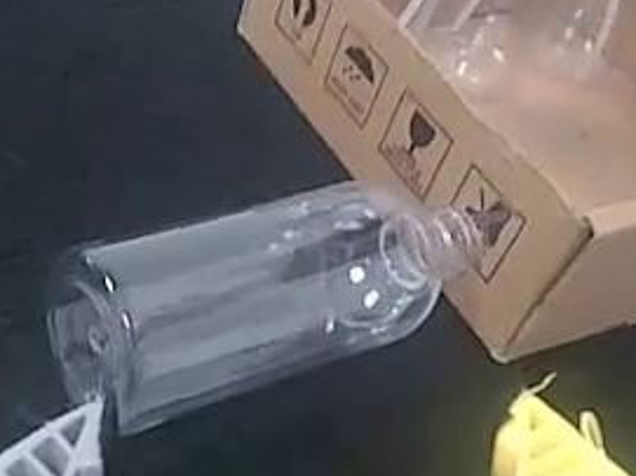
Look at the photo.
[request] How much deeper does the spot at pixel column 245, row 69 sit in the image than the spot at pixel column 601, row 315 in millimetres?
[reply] about 56mm
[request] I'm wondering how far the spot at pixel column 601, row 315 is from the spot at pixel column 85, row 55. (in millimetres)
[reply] about 179mm
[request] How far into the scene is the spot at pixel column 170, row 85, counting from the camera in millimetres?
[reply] about 343mm
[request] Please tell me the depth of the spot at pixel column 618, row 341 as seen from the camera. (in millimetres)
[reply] about 319mm
